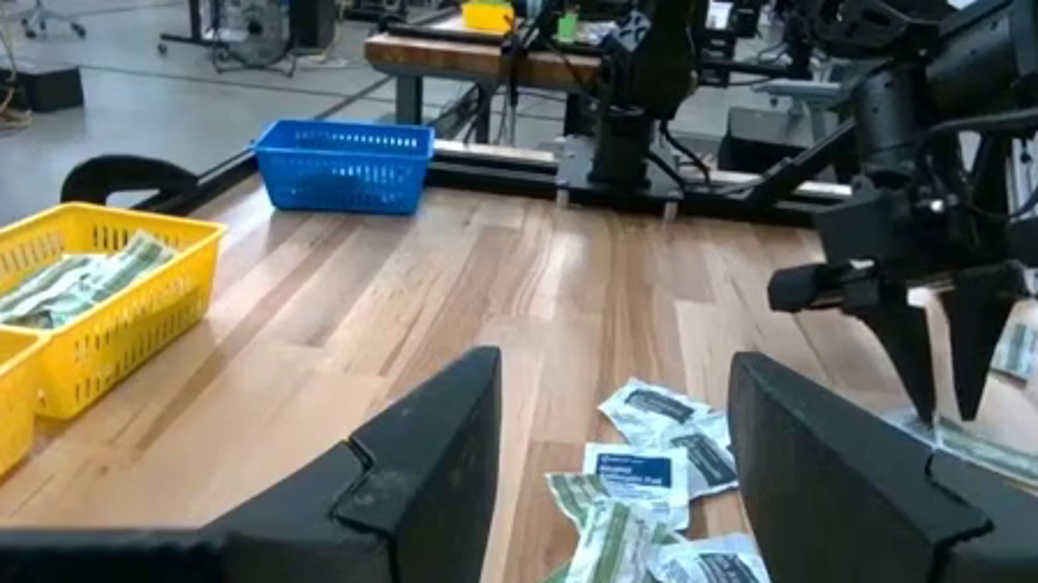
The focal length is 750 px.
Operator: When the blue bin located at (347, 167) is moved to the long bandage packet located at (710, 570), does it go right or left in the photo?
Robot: right
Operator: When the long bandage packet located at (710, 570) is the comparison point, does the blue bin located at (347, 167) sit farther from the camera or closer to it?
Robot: farther
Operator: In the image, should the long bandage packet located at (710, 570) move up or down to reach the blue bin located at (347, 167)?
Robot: up
